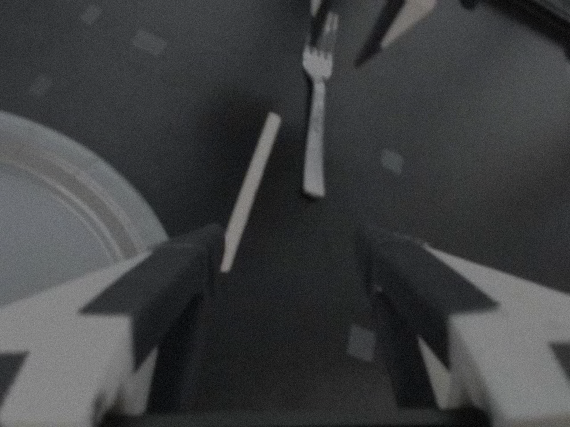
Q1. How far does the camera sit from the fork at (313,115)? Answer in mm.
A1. 456mm

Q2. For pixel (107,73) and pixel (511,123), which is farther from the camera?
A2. Pixel (511,123)

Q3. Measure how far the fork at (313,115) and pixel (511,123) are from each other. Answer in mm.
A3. 224mm

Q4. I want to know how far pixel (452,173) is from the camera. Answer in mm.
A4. 491mm

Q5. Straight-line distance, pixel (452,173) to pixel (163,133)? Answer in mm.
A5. 248mm

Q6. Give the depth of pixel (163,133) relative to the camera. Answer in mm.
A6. 390mm

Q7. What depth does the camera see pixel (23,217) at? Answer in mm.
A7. 318mm

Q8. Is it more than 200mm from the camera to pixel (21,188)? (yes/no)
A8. Yes

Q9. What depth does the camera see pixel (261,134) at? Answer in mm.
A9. 424mm

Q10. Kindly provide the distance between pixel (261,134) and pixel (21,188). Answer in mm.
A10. 169mm

